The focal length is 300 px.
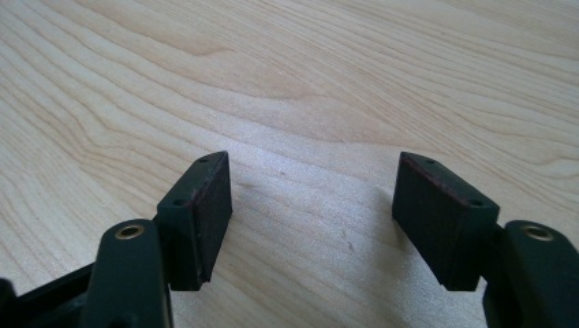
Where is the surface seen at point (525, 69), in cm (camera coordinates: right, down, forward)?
(11.6, -4.6, 14.2)

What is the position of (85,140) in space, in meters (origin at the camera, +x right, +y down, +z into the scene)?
(-0.083, -0.010, 0.121)

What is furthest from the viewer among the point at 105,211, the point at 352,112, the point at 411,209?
the point at 352,112

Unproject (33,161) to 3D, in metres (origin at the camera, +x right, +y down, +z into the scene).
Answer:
(-0.100, -0.001, 0.116)

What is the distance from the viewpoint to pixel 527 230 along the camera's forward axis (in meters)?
0.062

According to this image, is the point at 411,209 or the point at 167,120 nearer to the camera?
the point at 411,209

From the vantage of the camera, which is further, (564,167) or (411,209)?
(564,167)

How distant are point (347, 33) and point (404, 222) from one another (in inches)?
4.18

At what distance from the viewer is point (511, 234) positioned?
6.0cm

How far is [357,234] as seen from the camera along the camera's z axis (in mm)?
102

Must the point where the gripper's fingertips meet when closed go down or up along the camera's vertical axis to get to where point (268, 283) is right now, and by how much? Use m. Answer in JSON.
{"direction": "down", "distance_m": 0.035}

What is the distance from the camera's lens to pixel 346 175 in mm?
113

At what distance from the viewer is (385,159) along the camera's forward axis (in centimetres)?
11.7

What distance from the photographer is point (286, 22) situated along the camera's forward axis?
0.518 ft

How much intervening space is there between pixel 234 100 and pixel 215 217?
0.069 meters

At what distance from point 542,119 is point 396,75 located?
0.065m

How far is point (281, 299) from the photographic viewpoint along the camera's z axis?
9.2 centimetres

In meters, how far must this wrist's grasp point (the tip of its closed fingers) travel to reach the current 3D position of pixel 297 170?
0.006

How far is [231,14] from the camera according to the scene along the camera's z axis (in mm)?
161

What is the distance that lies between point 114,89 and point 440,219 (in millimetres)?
140

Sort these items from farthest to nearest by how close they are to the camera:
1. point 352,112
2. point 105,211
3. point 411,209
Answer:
1. point 352,112
2. point 105,211
3. point 411,209

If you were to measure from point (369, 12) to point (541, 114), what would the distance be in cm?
9.7

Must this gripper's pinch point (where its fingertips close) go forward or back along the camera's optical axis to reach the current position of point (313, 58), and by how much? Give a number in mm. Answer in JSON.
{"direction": "forward", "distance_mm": 34}

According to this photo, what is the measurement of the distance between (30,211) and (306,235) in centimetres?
10.0

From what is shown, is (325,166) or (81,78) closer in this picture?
(325,166)

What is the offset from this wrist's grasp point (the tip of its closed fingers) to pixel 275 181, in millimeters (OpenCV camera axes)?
(-13, 3, 2)

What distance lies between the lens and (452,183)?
71mm
